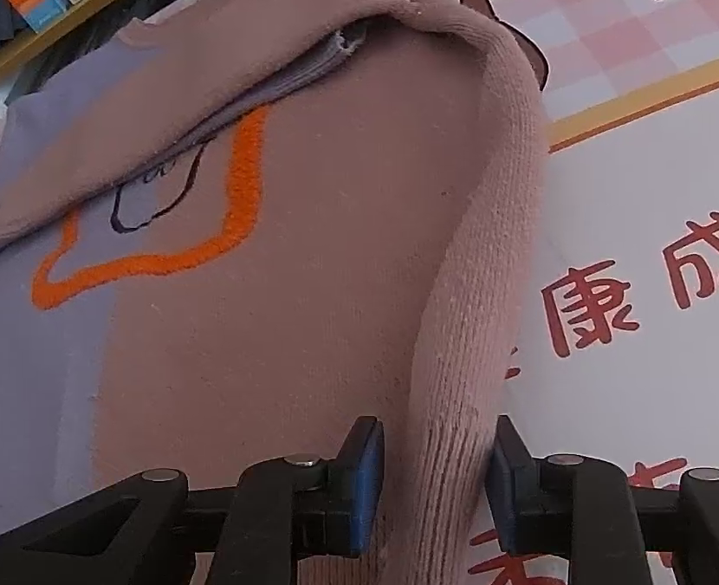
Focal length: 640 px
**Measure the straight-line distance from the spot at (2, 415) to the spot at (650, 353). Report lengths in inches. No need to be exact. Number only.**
10

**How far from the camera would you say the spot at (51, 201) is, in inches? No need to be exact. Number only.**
13

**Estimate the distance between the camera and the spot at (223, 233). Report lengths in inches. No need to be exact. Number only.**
10

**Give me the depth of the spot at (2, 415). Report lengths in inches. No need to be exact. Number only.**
9

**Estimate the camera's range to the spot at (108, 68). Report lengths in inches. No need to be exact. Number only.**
17

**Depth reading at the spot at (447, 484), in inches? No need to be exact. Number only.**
5

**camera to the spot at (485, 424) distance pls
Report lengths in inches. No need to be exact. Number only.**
5

